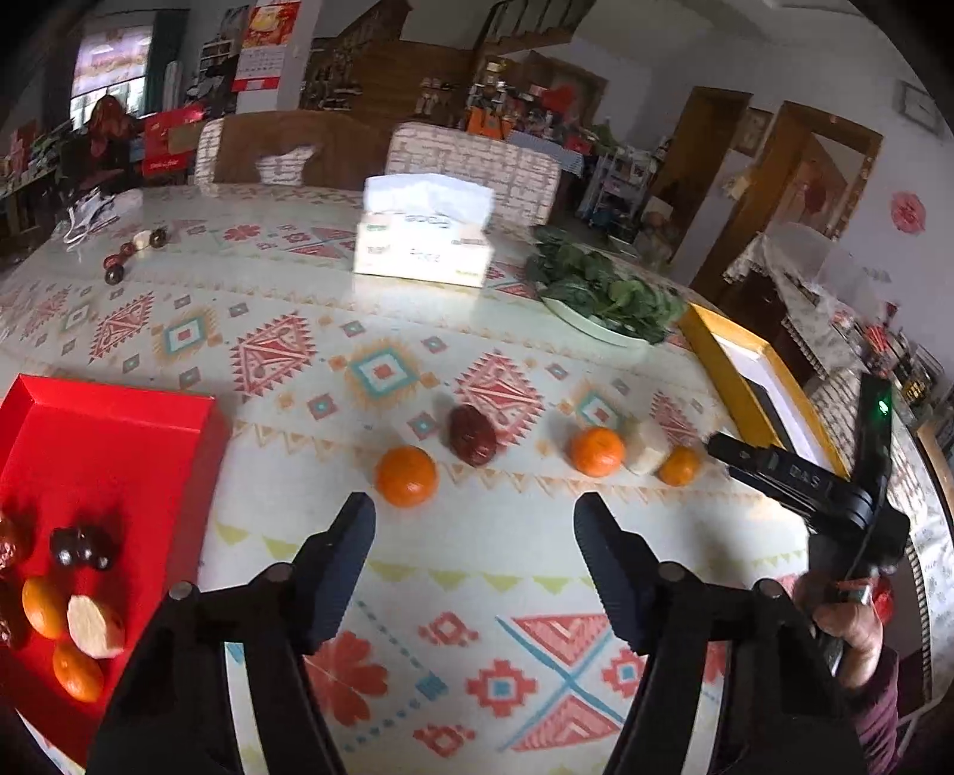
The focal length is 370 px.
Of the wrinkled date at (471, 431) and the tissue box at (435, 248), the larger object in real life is the tissue box.
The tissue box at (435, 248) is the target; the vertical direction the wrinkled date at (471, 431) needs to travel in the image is up.
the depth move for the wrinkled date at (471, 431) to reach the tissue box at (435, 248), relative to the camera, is farther
